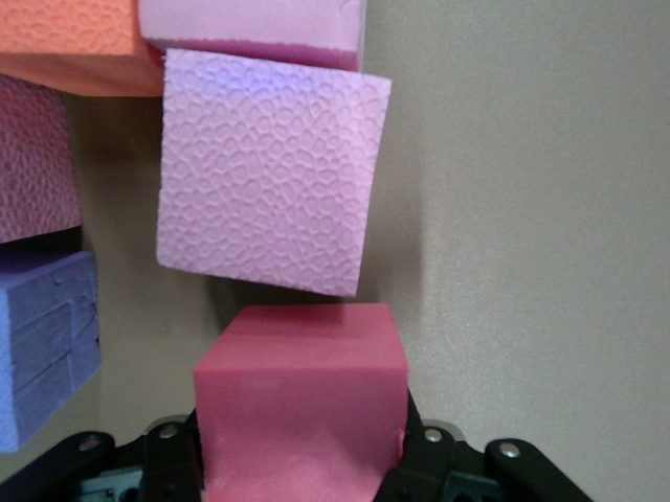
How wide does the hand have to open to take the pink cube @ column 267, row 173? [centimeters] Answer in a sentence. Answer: The estimated width of the pink cube @ column 267, row 173 is 5.8 centimeters.
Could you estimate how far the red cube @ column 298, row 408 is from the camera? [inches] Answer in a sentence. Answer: The red cube @ column 298, row 408 has a depth from the camera of 4.4 inches.
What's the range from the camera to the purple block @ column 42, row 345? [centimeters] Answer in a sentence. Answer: The camera sees the purple block @ column 42, row 345 at a depth of 15.0 centimeters.
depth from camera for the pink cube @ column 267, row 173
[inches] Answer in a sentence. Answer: The range from the camera to the pink cube @ column 267, row 173 is 4.3 inches.
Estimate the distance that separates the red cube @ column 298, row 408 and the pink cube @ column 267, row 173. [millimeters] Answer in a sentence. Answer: Between the red cube @ column 298, row 408 and the pink cube @ column 267, row 173, the distance is 65 millimeters.
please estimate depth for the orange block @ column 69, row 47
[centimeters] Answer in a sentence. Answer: Relative to the camera, the orange block @ column 69, row 47 sits at a depth of 10.9 centimeters.
